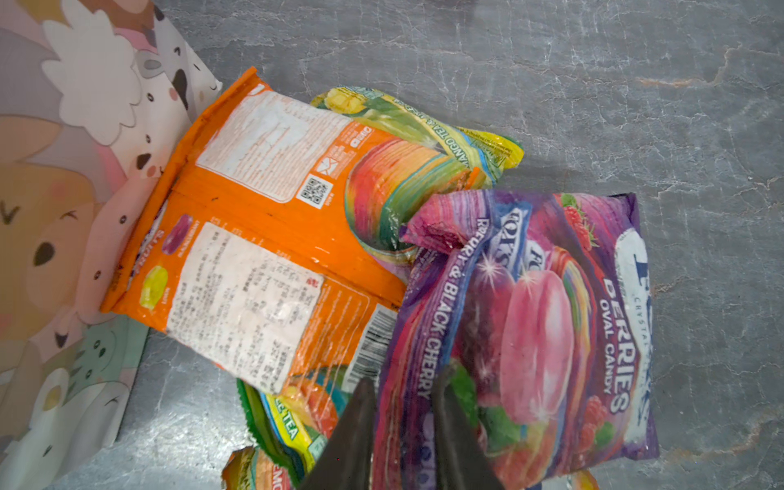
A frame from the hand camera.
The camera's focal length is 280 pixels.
Q: If the items were listed from top to bottom as they appear in the image, would the white-panelled orange packet near (263,238) come before the green-yellow packet near (424,123)?
[A] yes
[B] no
A: [B] no
Q: If an outpainting tool extended the scene outward past the green-yellow packet near (424,123), away from the white-panelled orange packet near (263,238), which border would grow, left or right?
[A] right
[B] left
A: [A] right
Q: If the robot visits the white-panelled orange packet near (263,238) first and then the green-yellow packet near (424,123), which way does it travel between them, right or left?
[A] right
[B] left
A: [A] right
